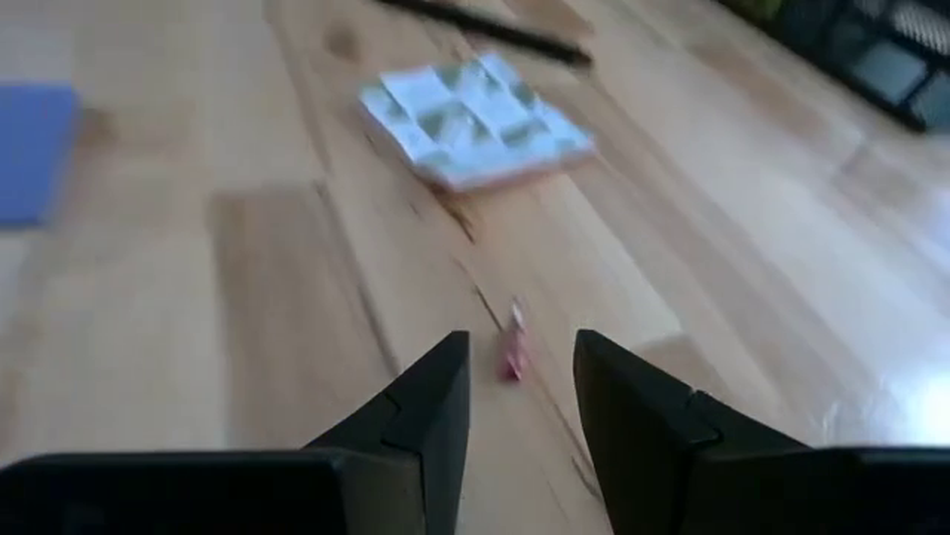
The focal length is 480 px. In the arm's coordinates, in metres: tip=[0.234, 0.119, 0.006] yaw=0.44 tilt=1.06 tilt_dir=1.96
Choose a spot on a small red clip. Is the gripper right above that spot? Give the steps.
Small red clip: at (514, 357)
Where the gripper would land: (514, 403)
Error right in the picture ≈ 0.000 m
Error up in the picture ≈ 0.013 m
Picture right, in the arm's axes = (cos(yaw), sin(yaw)) = (cos(0.44), sin(0.44)) = (0.905, 0.426)
Picture up, in the arm's axes = (-sin(yaw), cos(yaw)) = (-0.426, 0.905)
Move = error right × picture right + error up × picture up = 0.000 × (0.905, 0.426) + 0.013 × (-0.426, 0.905) = (-0.006, 0.012) m
Goal = tip + move = (0.234, 0.119) + (-0.006, 0.012) = (0.228, 0.131) m
Length of the move = √((-0.006)² + 0.012²) = 0.013 m
Lined up (within 0.02 m)? 0.013 < 0.02, so yes
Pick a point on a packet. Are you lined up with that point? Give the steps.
Packet: at (475, 119)
Where the gripper would land: (514, 403)
Error right in the picture ≈ -0.013 m
Error up in the picture ≈ 0.125 m
Picture right, in the arm's axes = (cos(yaw), sin(yaw)) = (cos(0.44), sin(0.44)) = (0.905, 0.426)
Picture up, in the arm's axes = (-sin(yaw), cos(yaw)) = (-0.426, 0.905)
Move = error right × picture right + error up × picture up = -0.013 × (0.905, 0.426) + 0.125 × (-0.426, 0.905) = (-0.065, 0.108) m
Goal = tip + move = (0.234, 0.119) + (-0.065, 0.108) = (0.169, 0.227) m
Length of the move = √((-0.065)² + 0.108²) = 0.126 m
Lined up (within 0.02 m)? 0.126 ≥ 0.02, so no
